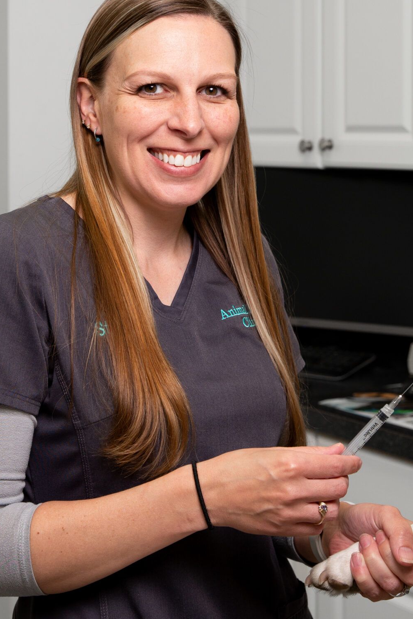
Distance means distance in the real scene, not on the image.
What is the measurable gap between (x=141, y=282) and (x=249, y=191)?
263mm

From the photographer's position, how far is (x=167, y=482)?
41.3 inches

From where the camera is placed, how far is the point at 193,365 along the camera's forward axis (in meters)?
1.21

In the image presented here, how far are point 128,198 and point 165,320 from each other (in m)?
0.16

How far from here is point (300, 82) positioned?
2.65 meters

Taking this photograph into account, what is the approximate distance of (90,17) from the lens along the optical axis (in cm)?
257

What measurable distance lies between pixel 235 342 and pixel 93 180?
0.90ft

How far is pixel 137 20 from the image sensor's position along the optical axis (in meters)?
1.18

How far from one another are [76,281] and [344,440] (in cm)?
116

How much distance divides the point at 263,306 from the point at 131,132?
309 millimetres

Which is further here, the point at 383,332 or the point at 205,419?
the point at 383,332

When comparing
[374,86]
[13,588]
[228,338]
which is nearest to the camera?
[13,588]

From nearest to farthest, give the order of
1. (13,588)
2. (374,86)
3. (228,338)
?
(13,588), (228,338), (374,86)

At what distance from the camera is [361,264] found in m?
2.74

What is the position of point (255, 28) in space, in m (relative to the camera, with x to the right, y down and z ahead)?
(0.13, -0.78, 2.72)

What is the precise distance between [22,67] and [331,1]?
0.81 metres

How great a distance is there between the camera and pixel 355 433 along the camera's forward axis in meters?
2.16

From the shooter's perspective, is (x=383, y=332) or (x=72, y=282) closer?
(x=72, y=282)

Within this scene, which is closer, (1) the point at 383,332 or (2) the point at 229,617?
(2) the point at 229,617

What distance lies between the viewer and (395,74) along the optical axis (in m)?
2.39

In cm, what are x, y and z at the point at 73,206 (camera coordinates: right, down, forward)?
(-17, -13, 124)

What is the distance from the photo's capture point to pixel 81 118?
125 cm

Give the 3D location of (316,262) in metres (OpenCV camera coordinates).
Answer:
(0.31, -0.13, 2.83)
